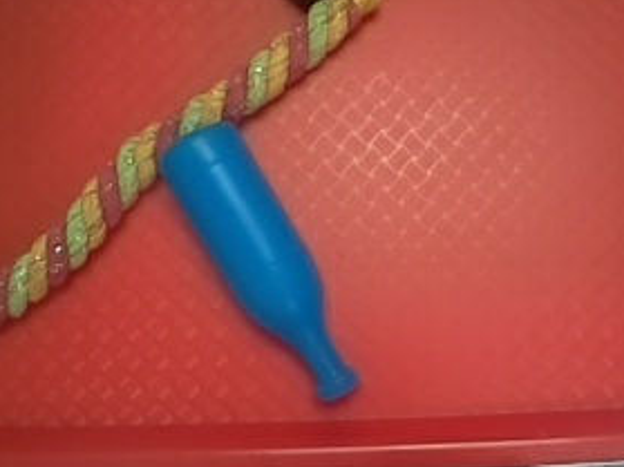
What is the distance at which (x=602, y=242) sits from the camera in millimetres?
287

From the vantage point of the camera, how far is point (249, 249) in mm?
269

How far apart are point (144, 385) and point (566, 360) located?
0.167m

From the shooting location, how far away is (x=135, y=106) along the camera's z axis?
309mm

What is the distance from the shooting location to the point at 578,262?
28.7cm

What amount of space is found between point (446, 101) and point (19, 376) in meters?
0.203

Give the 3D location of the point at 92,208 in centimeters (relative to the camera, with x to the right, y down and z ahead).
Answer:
(-8.3, -0.9, 28.7)

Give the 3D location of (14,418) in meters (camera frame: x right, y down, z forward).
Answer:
(-0.118, 0.073, 0.298)

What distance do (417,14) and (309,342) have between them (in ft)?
0.464

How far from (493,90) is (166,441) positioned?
19.0 cm

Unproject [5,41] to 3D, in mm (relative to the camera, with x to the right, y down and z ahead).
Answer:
(-127, -80, 317)

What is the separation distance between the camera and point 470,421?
28.0cm

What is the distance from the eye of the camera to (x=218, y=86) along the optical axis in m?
0.291

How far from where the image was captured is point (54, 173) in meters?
0.308

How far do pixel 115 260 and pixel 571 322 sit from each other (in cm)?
18.3

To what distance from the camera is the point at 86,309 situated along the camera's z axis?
30.0 centimetres

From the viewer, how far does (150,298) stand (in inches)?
11.76

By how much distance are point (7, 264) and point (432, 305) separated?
0.560 ft
